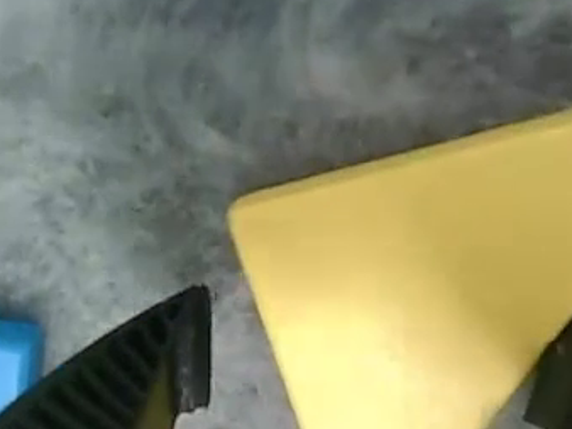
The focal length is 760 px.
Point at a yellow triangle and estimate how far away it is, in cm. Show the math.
Location: (417, 277)
Edge pixels: (342, 169), (555, 334)
Size in the image = √((555 − 342)² + (334 − 169)²) = 269 px
Physical size ≈ 3.9 cm
Distance from the camera = focal length × physical size ÷ size in the image = 760 × 3.9 ÷ 269 = 11.0 cm
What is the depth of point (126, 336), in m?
0.109
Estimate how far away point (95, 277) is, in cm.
12.6
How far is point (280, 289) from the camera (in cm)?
11.4
